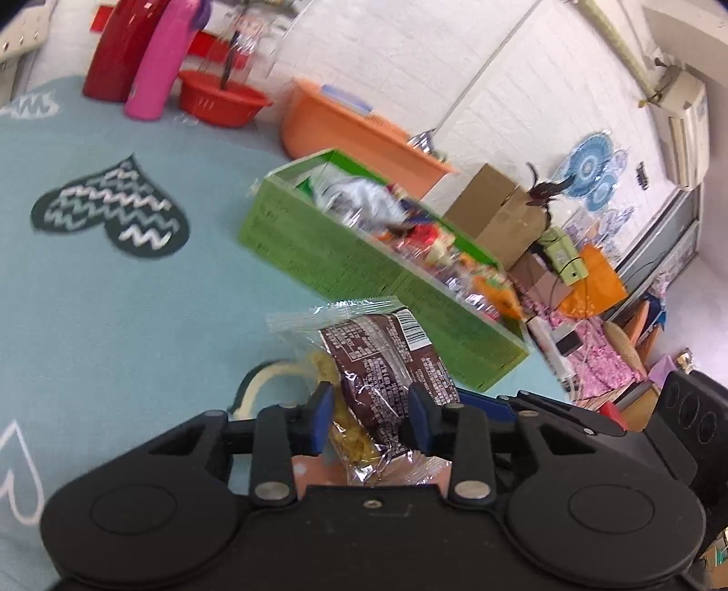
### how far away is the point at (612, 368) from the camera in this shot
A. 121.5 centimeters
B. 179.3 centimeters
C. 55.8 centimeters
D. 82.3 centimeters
A

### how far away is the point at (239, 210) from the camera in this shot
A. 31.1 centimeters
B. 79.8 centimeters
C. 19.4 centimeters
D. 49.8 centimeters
A

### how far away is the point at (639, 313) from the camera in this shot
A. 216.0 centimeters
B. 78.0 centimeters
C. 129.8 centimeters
A

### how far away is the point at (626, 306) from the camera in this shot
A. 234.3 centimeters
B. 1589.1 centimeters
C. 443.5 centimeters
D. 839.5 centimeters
A

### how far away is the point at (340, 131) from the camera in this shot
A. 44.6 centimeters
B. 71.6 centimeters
A

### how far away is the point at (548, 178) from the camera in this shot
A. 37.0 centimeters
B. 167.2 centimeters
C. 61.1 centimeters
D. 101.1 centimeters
D

